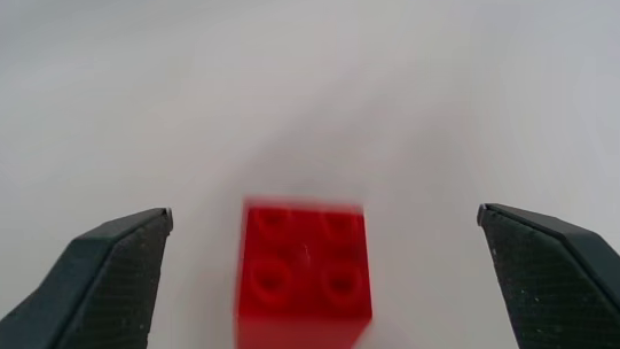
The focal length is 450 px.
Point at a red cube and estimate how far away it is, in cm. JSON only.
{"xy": [303, 305], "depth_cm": 10.7}
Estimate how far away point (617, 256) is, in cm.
7.1
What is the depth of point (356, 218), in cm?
12.2
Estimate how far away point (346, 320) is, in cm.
10.6
